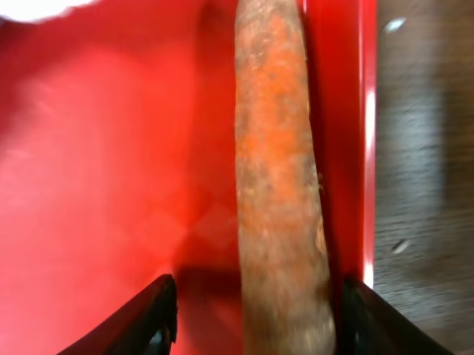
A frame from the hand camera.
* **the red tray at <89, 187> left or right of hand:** left
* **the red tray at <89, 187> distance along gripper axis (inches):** 0.5
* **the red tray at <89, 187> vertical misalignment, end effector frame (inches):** 1.1 up
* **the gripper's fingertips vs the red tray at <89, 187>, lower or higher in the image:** lower
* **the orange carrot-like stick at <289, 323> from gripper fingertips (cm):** 1.6
